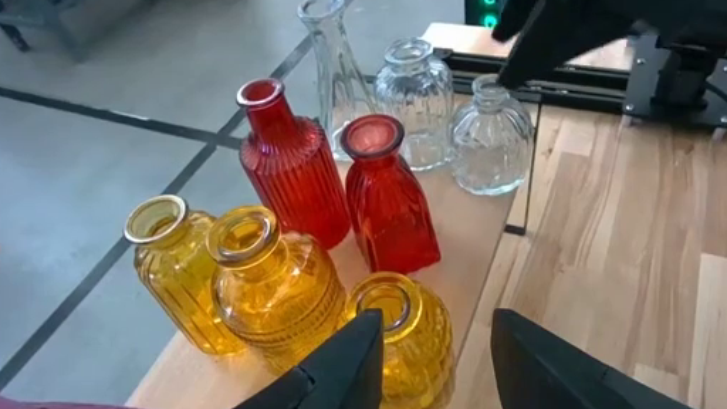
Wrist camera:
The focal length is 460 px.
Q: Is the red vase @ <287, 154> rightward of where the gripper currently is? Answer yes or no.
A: No.
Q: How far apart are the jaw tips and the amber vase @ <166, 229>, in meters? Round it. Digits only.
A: 0.19
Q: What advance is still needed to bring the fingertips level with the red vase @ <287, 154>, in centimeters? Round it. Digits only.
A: 20
